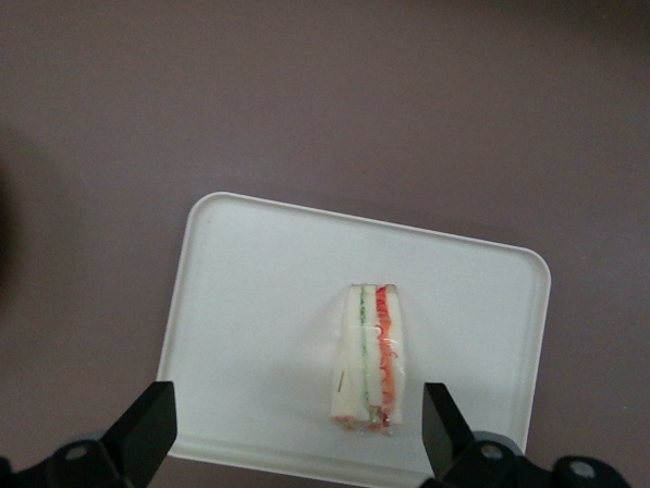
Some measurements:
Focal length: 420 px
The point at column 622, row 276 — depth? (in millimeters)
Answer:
Approximately 447 millimeters
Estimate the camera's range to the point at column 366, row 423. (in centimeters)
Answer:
Approximately 35.4 centimeters
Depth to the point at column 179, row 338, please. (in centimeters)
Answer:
Approximately 42.4 centimeters
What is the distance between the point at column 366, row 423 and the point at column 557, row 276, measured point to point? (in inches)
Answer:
Approximately 10.3 inches
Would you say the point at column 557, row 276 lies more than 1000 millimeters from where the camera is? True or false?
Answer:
False
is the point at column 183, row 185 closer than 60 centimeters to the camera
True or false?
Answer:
True
